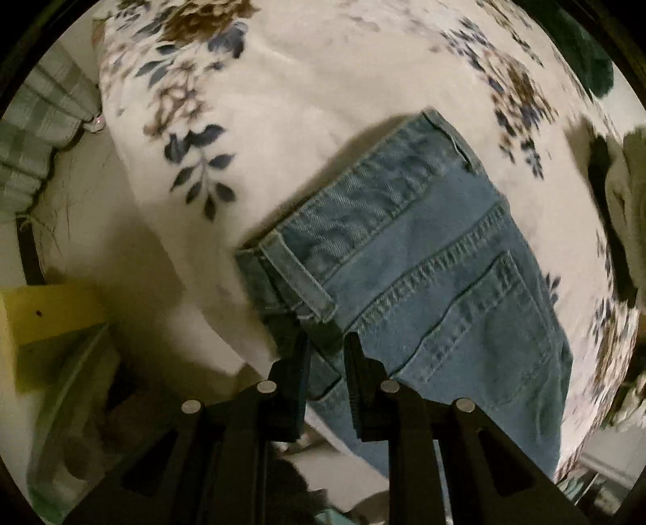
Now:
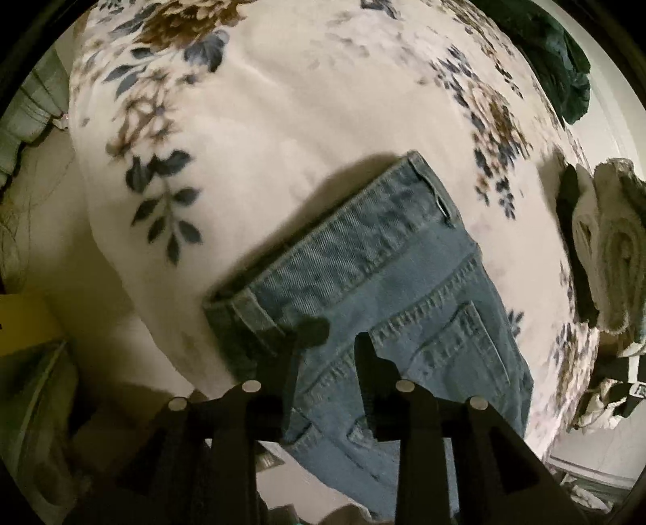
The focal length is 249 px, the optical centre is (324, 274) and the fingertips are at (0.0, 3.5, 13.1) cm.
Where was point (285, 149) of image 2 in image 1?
[309, 116]
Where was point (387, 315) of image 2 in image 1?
[417, 259]
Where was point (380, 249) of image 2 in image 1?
[404, 192]
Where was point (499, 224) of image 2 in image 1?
[527, 182]
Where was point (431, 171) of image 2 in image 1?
[446, 122]
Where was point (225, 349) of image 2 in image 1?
[255, 293]
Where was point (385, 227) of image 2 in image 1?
[407, 170]
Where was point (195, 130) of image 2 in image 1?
[225, 106]
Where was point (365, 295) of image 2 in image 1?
[393, 237]
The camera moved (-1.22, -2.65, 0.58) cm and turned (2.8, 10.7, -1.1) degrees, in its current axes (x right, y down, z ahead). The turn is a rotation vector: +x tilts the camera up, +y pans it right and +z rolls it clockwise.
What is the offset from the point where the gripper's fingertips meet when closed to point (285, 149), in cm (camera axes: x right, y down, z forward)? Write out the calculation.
Match in image 1: (309, 116)
Lens distortion: too large to triangulate
Depth by eye: about 15.4 cm
Right of the camera: about -2.6 cm
Down from the camera: about -8.6 cm
From the fingertips = (right, down, depth) - fingertips = (-2.6, -8.6, 15.4) - (0.0, 3.5, 13.1) = (-2.6, -12.1, 2.3) cm
If I closed now, would that point be between the fingertips? no
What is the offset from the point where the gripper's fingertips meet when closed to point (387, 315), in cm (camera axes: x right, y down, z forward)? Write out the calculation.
Match in image 1: (417, 259)
Lens distortion: small
Without the rotation = (417, 259) rotated by (-2.8, -10.7, 1.1) degrees = (367, 273)
Disparity in y = 273 - 315 = -42 px
Pixels from centre = 273 - 274 = -1 px
Depth = (focal length * move down - pixels from centre * move ahead) / disparity = (249 * (-2.65) - (-1) * 0.58) / (-42) = (-659.85 - (-0.58)) / (-42) = -659.27 / (-42) = 15.7 cm
Right of the camera = (x - centre x) * depth / focal length = (387 - 324) * 15.7 / 249 = 4.0 cm
Down from the camera = (y - centre y) * depth / focal length = (315 - 274) * 15.7 / 249 = 2.6 cm
From the fingertips = (right, down, depth) - fingertips = (4.0, 2.6, 15.7) - (0.0, 3.5, 13.1) = (4.0, -0.9, 2.6) cm
If I closed now, would that point be between the fingertips? no
